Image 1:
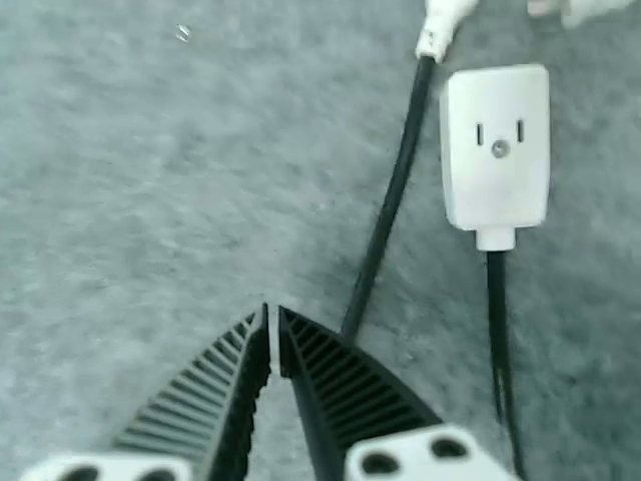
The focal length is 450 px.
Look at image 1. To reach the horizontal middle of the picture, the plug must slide left.
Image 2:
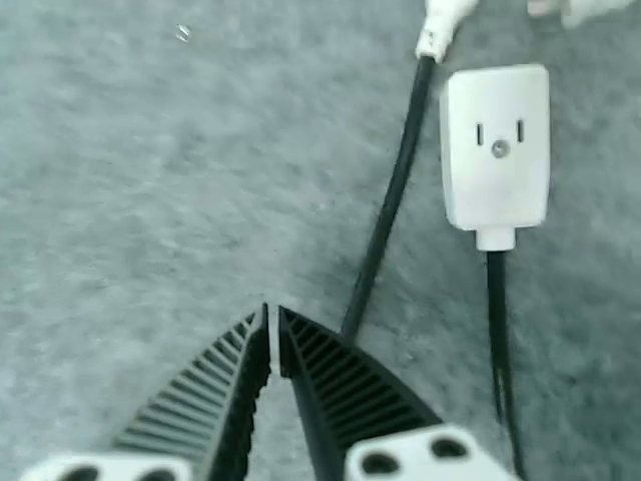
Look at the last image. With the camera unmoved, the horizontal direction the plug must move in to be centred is left.
